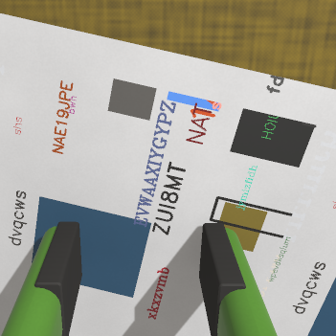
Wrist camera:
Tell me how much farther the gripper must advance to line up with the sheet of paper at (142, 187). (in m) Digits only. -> 0.005
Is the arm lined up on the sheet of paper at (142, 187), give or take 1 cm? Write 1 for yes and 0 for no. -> 0
